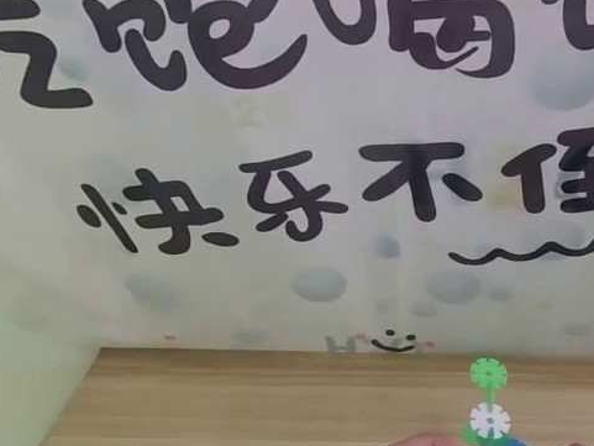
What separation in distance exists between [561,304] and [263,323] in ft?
1.134

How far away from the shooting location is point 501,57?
1.401 ft

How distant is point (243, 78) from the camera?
47.8 cm

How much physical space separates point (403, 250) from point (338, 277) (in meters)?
0.085

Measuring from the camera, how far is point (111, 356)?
809 mm

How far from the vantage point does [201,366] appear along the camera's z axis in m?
0.770

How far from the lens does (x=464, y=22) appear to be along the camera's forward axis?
1.367 feet

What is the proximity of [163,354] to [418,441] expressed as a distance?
0.435m

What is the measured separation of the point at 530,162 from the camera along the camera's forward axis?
0.484 m

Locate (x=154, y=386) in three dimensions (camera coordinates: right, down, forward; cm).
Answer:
(-16.6, 21.6, 75.4)

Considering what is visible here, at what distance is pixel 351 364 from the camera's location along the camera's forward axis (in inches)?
29.08

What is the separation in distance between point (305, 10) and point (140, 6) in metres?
0.113

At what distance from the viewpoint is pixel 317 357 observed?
0.753 m

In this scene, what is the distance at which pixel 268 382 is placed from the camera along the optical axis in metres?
0.739

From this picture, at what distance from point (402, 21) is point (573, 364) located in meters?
0.509

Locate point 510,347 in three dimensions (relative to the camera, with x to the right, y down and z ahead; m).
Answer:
(0.261, 0.170, 0.693)

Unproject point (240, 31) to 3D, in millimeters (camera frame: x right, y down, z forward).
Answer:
(-40, -156, 450)
